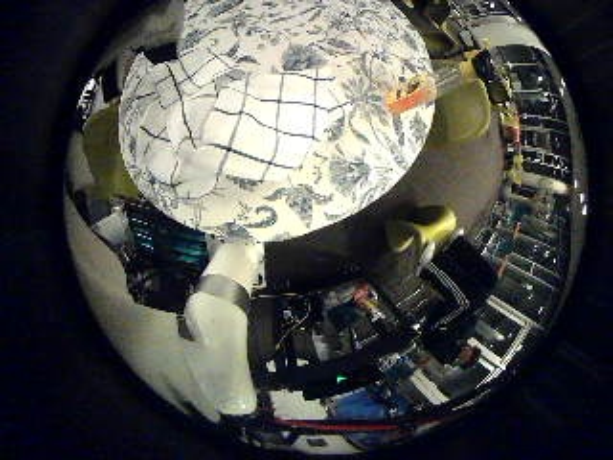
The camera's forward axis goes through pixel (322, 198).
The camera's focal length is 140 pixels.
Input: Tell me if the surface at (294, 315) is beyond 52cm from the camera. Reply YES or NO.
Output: YES
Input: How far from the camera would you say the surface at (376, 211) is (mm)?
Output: 1306mm
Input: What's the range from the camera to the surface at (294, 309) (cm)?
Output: 101.0cm
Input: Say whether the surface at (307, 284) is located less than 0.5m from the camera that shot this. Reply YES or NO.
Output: NO
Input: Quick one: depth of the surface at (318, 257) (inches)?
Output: 48.2in
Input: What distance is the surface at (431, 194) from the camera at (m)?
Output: 1.498m
